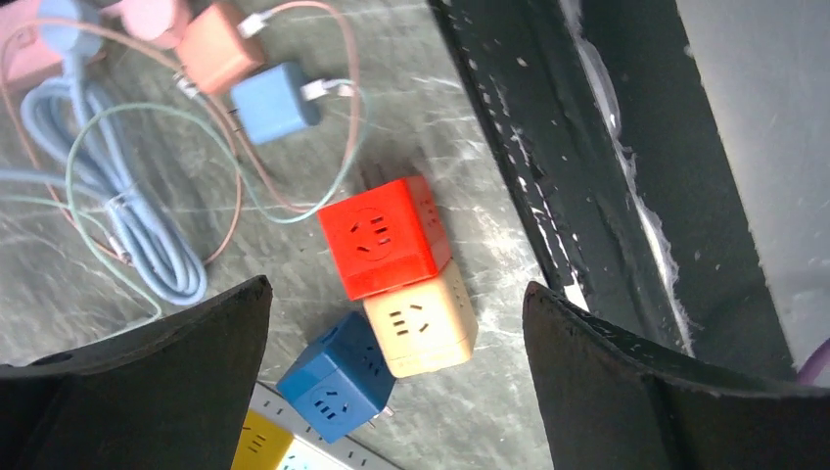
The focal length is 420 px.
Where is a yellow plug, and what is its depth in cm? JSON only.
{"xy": [422, 315], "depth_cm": 25.9}
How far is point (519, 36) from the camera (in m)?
0.255
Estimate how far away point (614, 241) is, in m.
0.278
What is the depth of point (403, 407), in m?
0.354
